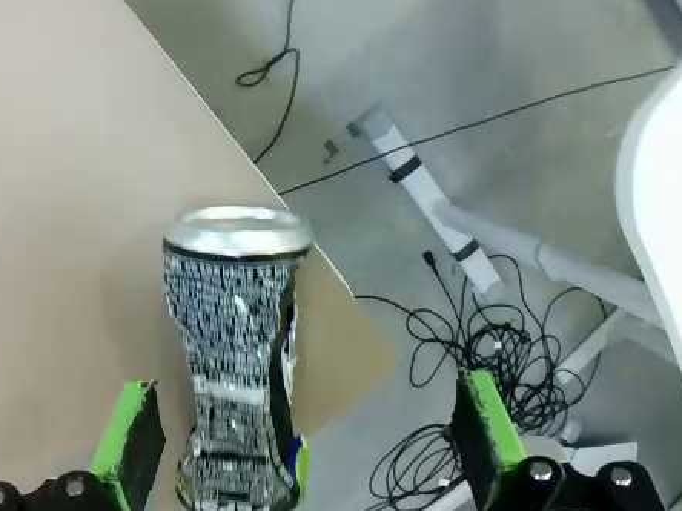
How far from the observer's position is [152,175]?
0.203 m

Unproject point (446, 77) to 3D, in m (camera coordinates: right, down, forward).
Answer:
(0.225, -0.370, 1.108)

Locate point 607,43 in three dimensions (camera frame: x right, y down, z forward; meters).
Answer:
(0.663, -0.508, 1.186)

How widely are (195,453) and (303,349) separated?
0.067 m

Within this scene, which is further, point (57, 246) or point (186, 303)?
point (57, 246)

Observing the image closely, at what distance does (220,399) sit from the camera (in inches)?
7.30

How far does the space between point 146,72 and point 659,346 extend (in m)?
1.340

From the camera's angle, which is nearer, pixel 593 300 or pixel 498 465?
pixel 498 465

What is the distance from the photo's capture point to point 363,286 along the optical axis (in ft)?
3.852

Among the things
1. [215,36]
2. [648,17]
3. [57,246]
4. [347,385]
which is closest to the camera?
[57,246]

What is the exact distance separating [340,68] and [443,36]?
0.237 metres

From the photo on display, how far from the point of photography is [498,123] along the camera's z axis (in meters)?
1.159

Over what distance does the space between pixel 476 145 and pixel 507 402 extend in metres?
0.648

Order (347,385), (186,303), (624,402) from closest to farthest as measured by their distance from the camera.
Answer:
1. (186,303)
2. (347,385)
3. (624,402)

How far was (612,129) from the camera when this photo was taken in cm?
123.8

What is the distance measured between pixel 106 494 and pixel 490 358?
1.287m

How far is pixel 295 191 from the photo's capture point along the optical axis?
108.5 cm

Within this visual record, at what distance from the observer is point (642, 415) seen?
1.488m

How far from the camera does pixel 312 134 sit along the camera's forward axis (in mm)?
1067

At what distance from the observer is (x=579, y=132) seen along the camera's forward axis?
121.5 cm

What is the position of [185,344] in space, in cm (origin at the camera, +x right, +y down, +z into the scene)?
(-5.3, 3.1, 18.3)

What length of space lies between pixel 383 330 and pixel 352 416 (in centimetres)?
21.6

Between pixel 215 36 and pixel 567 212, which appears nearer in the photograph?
pixel 215 36
